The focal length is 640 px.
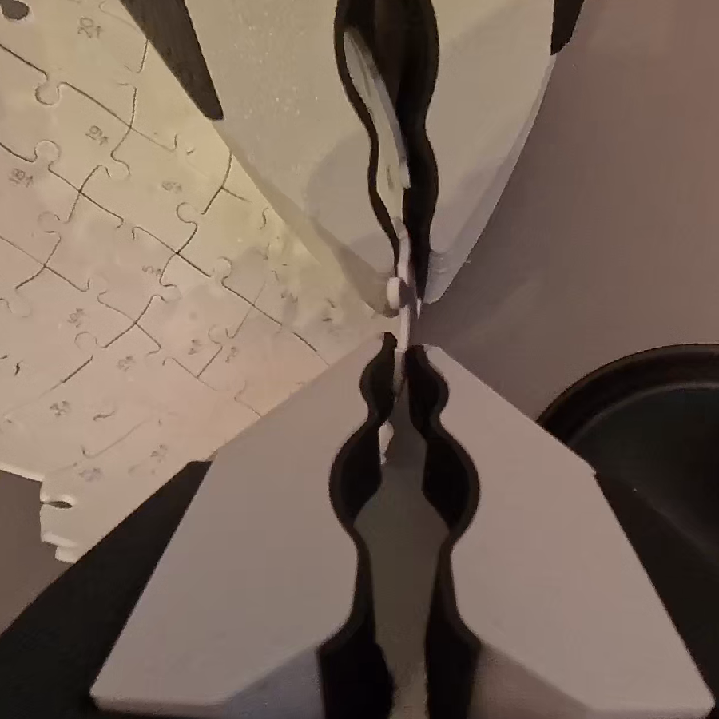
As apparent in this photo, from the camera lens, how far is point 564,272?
0.168 meters

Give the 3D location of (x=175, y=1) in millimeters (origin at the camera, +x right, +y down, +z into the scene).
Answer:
(-27, -54, 105)

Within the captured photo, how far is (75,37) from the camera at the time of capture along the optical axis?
175 mm

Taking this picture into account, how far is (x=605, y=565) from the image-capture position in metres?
0.076

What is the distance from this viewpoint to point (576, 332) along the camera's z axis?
0.165 meters

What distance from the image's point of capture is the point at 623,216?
16.3 cm

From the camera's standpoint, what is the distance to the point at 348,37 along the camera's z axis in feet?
0.442

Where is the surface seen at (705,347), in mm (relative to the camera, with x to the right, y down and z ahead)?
(84, -2, 150)

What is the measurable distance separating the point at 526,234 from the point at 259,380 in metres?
0.084

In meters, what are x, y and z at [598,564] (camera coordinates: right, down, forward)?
(0.030, 0.026, 0.076)

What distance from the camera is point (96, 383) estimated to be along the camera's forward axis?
17.8 centimetres

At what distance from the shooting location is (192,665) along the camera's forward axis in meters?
0.066

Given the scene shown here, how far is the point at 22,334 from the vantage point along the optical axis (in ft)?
0.571
